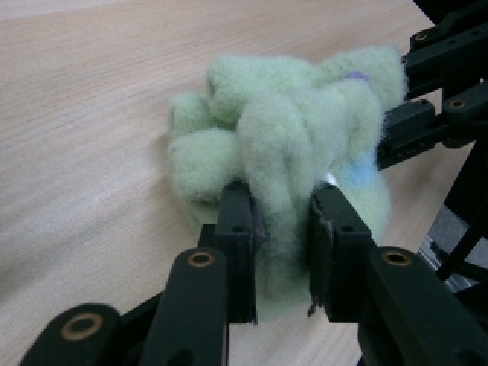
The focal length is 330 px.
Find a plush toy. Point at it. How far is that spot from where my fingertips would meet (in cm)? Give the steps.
Where the fingertips would meet: pixel (279, 205), depth ~ 11.4 cm
Plush toy: pixel (281, 128), depth ~ 8.5 cm
Forward = object depth - fingertip depth = 8.5 - 11.4 = -2.9 cm
Right of the fingertips ~ -0.2 cm
Down from the fingertips ~ -2.1 cm
Straight-line distance = sqrt(forward**2 + right**2 + down**2) = sqrt((-2.9)**2 + (-0.2)**2 + (-2.1)**2) = 3.6 cm
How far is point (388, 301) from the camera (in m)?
0.057
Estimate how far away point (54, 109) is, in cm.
11.9
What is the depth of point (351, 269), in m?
0.073
